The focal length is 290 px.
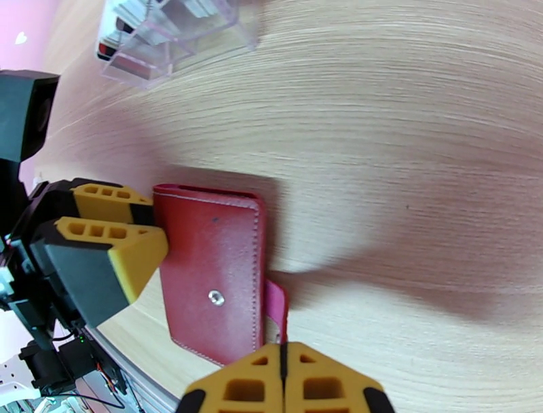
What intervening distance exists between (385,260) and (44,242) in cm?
15.3

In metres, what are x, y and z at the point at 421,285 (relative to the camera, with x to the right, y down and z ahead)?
(0.057, 0.030, 0.104)

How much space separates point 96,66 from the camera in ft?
0.673

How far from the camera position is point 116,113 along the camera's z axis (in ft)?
0.622

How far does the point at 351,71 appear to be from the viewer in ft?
0.334

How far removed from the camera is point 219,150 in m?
0.142

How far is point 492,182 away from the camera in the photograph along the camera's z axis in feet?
0.271

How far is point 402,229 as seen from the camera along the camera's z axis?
10.4cm

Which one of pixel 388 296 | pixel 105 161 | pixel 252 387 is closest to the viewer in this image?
pixel 252 387

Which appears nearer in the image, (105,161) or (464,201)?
(464,201)

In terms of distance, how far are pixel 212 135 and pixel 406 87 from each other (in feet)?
0.319

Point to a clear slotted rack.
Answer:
(170, 30)

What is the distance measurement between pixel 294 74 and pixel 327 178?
4.8 centimetres

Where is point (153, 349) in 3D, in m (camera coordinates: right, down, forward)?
(-0.121, 0.129, 0.226)

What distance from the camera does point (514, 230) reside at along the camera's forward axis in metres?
0.080

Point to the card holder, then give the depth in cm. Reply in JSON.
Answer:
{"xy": [214, 272], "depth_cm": 13.8}

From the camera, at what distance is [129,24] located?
9.5cm

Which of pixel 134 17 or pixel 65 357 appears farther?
pixel 65 357

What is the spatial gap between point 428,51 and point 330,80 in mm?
44
